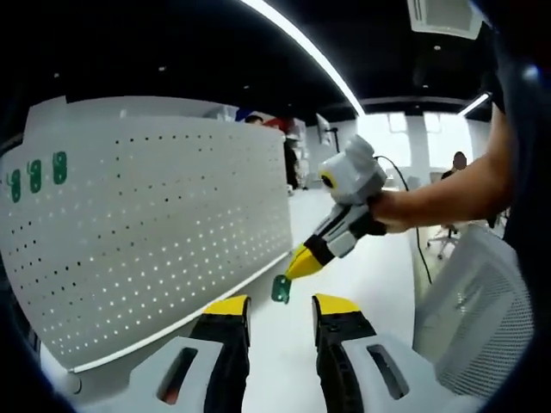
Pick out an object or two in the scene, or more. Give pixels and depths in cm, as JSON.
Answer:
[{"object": "green hook", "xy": [281, 289], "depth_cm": 22.5}, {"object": "white table", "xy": [284, 344], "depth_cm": 22.7}, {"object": "white perforated mounting plate", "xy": [155, 224], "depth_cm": 24.1}]

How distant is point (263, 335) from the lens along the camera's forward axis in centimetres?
25.1

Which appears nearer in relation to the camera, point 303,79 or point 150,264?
point 150,264

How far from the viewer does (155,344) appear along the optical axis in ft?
0.665

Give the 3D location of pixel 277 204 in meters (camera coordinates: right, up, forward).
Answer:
(-0.002, 0.018, 0.499)

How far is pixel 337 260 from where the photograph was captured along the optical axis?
0.466 metres

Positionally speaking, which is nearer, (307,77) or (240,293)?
(240,293)

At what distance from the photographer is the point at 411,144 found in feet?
12.442

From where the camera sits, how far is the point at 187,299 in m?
0.283

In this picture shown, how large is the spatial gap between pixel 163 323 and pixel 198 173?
0.287 m

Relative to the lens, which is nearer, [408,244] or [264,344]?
[264,344]

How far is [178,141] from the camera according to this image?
0.862ft

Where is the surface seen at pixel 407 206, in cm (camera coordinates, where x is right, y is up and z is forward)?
(17.7, 0.7, 20.6)

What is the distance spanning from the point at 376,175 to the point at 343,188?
44 millimetres

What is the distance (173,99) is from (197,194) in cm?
310.5

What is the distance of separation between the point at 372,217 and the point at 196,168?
289 millimetres

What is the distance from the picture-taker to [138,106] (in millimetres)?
1784

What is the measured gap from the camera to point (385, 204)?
203mm
